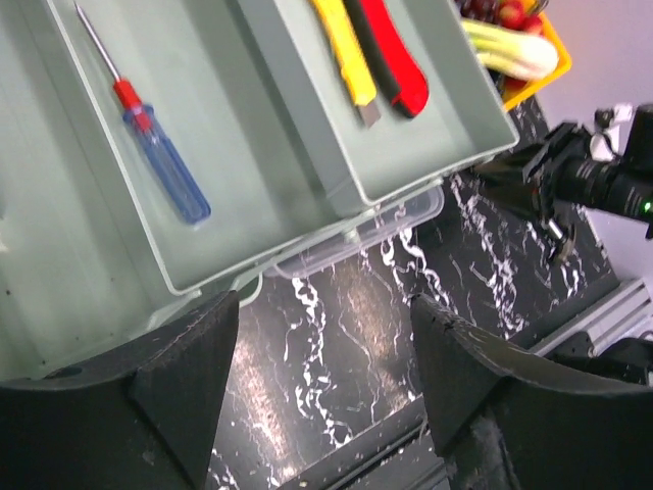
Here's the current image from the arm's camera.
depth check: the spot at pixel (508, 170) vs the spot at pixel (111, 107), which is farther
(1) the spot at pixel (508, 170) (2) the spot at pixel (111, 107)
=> 1
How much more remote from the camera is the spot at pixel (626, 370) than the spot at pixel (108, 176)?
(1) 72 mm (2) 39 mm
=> 1
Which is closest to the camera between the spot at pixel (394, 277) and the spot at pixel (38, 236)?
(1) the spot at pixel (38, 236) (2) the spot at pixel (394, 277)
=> 1
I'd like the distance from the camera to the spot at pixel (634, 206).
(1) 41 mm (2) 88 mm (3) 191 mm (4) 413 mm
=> 4
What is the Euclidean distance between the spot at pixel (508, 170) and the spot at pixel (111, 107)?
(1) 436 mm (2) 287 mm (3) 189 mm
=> 1
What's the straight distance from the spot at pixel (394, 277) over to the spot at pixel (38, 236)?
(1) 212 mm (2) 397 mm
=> 2
